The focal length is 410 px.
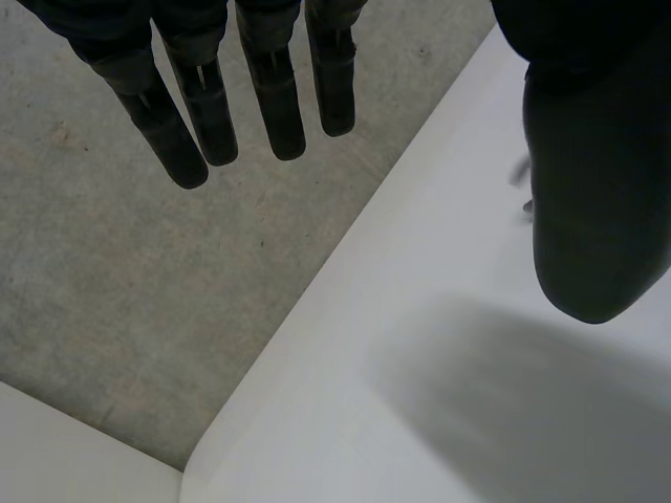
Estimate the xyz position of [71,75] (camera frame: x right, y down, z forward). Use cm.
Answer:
(-35.9, -24.3, 55.2)

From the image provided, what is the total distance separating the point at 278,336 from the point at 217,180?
25.2 cm

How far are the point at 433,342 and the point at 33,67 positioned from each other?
61.7cm

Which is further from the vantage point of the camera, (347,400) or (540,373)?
(347,400)

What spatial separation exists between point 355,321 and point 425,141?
33.2cm

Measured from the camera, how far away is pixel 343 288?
510mm

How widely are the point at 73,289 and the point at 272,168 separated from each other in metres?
0.33

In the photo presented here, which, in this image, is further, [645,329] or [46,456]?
[46,456]

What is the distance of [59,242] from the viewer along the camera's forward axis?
22.25 inches

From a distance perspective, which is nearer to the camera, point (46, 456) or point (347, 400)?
point (347, 400)

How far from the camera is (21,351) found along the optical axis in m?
0.56

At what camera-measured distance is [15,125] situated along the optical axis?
540mm

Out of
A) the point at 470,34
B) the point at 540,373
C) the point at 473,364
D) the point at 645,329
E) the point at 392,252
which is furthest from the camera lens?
the point at 470,34

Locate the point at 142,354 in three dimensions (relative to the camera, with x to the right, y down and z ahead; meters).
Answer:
(-0.288, 0.148, 0.607)

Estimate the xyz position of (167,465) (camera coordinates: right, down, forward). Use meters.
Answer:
(-0.256, 0.319, 0.617)

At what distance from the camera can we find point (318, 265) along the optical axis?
2.192 feet

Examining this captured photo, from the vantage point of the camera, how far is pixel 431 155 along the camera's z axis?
54.8cm

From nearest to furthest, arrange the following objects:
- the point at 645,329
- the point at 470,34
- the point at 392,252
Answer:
the point at 645,329 < the point at 392,252 < the point at 470,34

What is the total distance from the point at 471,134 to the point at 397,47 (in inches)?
11.71

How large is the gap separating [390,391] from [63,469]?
0.43 m

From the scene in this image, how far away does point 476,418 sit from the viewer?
0.21 metres

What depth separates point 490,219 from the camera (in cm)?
31.7

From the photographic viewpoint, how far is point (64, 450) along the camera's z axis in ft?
1.67
